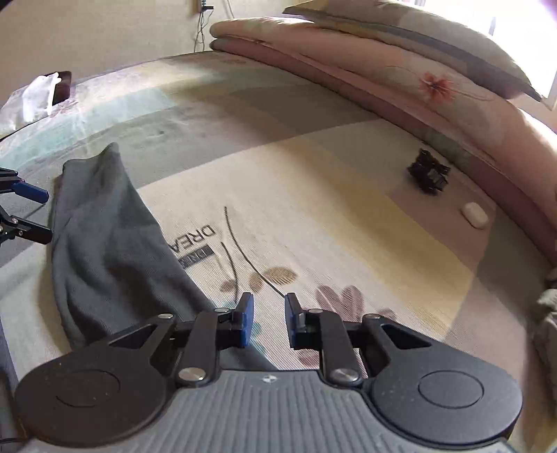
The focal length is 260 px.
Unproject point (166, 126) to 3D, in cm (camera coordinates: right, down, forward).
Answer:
(-18.2, -19.9, 40.3)

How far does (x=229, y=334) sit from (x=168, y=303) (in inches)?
4.82

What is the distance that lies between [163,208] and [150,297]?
11.8cm

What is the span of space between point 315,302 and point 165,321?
6.52 inches

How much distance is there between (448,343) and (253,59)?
3.329 feet

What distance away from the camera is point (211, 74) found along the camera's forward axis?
2.090 ft

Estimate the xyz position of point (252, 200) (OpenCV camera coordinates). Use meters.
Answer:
(-0.019, -0.045, 0.299)

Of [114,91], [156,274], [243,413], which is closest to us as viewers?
[243,413]

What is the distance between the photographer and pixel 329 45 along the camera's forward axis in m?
0.536

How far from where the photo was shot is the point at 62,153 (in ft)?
1.119

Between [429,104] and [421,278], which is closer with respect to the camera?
[421,278]

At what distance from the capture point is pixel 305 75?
0.660m

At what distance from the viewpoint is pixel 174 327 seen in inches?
3.31

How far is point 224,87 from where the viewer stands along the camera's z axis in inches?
21.75

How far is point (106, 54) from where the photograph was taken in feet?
3.272

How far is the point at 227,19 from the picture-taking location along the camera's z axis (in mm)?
1311

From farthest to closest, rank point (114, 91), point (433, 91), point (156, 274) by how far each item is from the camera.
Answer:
1. point (114, 91)
2. point (433, 91)
3. point (156, 274)

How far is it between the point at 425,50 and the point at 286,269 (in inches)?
23.78

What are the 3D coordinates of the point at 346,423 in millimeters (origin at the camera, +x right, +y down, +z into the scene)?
(16, 39, 43)

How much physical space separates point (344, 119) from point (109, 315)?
53.4 cm

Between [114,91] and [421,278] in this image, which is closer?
[421,278]

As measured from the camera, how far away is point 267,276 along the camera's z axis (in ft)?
0.785

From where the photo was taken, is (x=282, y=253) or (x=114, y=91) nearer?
(x=282, y=253)
